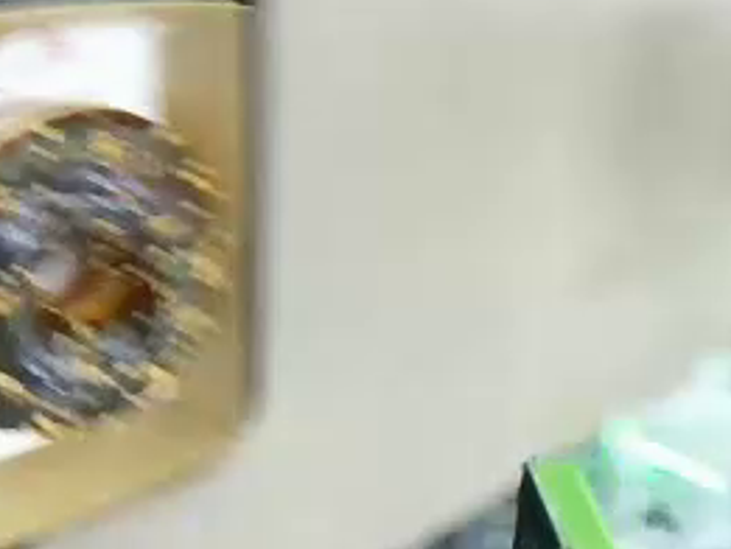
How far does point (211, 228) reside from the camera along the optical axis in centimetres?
29.5

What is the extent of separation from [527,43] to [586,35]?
4.9cm

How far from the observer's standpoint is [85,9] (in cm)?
25.2

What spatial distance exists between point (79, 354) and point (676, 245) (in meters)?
0.411

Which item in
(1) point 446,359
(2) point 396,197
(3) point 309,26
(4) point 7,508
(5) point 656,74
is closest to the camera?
(4) point 7,508

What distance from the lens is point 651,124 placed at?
1.739 ft

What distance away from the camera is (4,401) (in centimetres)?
26.2

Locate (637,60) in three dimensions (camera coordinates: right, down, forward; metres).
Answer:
(0.142, -0.108, 0.505)

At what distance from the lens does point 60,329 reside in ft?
0.879

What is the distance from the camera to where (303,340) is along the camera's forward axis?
15.17 inches

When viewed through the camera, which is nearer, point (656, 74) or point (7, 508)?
point (7, 508)

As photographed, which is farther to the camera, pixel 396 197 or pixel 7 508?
pixel 396 197

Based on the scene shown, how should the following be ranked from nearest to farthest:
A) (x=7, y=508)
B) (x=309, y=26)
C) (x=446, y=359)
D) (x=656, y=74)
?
(x=7, y=508)
(x=309, y=26)
(x=446, y=359)
(x=656, y=74)

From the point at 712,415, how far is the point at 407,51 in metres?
0.690

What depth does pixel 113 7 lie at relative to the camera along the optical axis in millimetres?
259

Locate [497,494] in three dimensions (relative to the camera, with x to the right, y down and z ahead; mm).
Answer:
(69, 113, 513)

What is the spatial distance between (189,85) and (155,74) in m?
0.011

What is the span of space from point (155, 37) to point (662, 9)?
1.067 feet

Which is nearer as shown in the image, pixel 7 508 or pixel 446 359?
pixel 7 508

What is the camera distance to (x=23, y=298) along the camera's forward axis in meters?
0.259

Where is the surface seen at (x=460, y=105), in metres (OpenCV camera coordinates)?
(0.040, -0.069, 0.415)

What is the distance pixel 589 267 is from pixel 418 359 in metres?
0.131

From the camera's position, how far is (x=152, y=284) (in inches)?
11.17
